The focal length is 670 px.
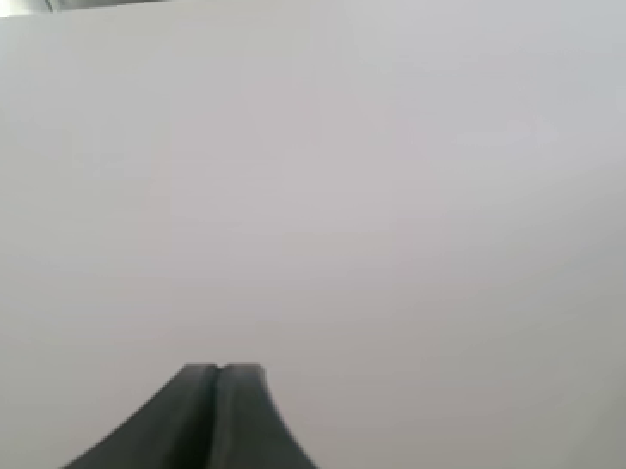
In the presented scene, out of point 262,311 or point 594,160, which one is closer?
point 262,311

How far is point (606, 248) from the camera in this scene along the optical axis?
0.603 m

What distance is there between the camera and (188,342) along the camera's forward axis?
0.539 m

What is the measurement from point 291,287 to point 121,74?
0.239m

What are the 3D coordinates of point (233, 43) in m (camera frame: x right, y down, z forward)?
(-0.072, -0.172, 0.598)

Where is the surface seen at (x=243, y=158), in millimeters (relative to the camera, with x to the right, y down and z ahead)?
(-60, -65, 575)

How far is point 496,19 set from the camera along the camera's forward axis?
634 millimetres

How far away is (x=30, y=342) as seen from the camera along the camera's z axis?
0.521 metres

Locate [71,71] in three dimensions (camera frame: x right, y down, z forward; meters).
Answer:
(-0.211, -0.143, 0.574)

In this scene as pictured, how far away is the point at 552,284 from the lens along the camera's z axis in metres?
0.590

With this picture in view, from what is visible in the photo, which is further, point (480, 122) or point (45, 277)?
point (480, 122)

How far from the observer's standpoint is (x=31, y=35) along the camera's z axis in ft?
1.896

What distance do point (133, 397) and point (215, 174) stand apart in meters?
0.195

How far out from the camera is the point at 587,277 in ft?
1.954

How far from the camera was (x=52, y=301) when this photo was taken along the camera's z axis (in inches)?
20.82

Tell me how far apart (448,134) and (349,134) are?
89 mm

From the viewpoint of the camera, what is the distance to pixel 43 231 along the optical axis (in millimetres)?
538

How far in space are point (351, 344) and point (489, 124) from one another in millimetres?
236

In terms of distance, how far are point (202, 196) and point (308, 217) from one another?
0.301ft

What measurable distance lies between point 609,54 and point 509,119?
127 millimetres

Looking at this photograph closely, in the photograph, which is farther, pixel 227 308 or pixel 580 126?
pixel 580 126
